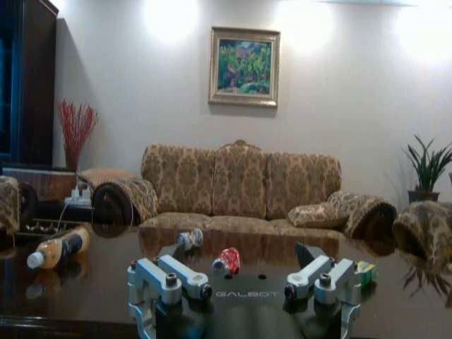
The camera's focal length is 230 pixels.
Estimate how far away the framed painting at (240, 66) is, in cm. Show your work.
Physical size ≈ 78.0 cm
Edges: (210, 65), (278, 68)
Size in the image = sqrt((278 - 210)^2 + (68 - 65)^2) = 68 px
Depth = focal length * physical size / size in the image = 230 * 78.0 / 68 = 263.8 cm
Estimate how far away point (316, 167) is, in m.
2.311
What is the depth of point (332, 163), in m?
2.319
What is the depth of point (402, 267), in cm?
91.2
